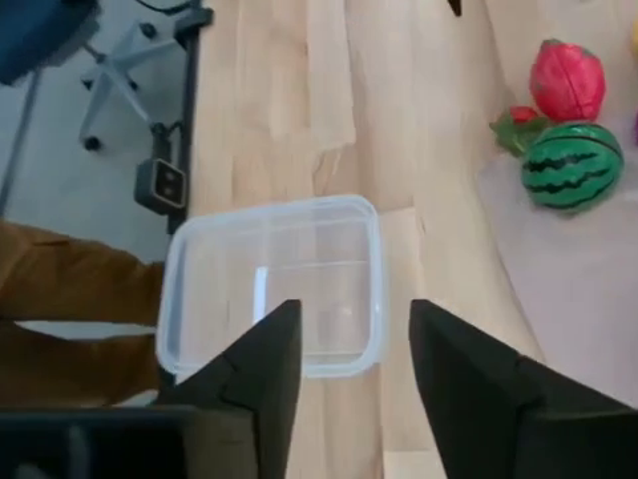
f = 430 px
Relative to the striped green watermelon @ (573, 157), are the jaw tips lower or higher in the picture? The jaw tips are lower in the picture.
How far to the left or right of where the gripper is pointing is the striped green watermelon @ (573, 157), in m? It comes to 0.151 m to the right.
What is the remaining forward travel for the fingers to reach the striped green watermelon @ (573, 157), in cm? 18.2 cm or so.
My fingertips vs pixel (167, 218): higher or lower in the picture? The fingertips are lower in the picture.
